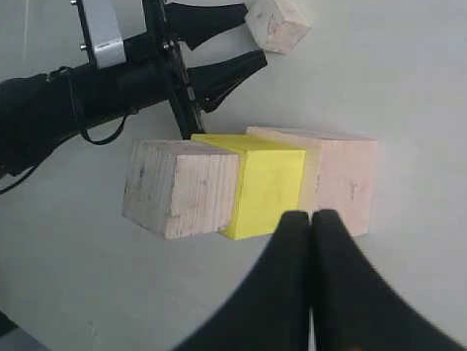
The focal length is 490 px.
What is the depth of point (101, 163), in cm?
70.5
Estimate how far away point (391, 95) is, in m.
0.420
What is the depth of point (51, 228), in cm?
78.4
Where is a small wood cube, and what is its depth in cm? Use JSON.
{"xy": [182, 182], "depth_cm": 29.8}
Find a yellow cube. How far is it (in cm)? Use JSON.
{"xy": [272, 165], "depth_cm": 35.1}
